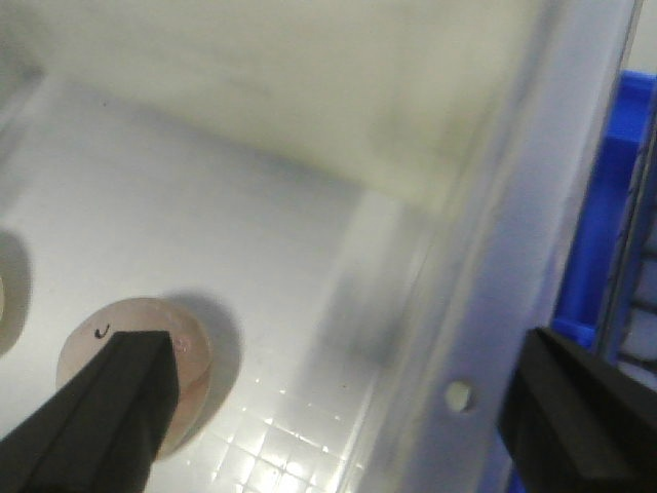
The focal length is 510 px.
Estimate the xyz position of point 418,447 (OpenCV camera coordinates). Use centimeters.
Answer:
(1.4, 3.4, 8.0)

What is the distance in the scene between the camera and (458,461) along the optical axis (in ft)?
0.26

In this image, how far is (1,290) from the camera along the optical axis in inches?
13.95

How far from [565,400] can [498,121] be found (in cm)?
6.2

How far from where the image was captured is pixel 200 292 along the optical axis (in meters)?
0.34

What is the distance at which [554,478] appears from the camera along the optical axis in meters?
0.08

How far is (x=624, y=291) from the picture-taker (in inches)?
12.20

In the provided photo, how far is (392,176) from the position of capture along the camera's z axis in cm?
30.1

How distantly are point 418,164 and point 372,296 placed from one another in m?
0.09

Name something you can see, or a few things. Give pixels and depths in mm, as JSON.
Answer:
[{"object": "pinkish-brown ball", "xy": [193, 354], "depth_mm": 269}]

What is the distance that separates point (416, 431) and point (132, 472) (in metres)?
0.05

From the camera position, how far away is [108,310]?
275 mm

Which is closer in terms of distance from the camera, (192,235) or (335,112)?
(335,112)

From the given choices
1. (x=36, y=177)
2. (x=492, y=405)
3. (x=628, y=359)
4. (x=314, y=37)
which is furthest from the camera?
(x=36, y=177)

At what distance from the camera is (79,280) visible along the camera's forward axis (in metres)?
0.35

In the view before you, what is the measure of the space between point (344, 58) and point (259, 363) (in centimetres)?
19.7

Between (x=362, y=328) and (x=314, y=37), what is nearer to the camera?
(x=314, y=37)

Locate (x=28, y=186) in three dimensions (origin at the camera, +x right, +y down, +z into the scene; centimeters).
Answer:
(-22.2, -3.3, 37.8)
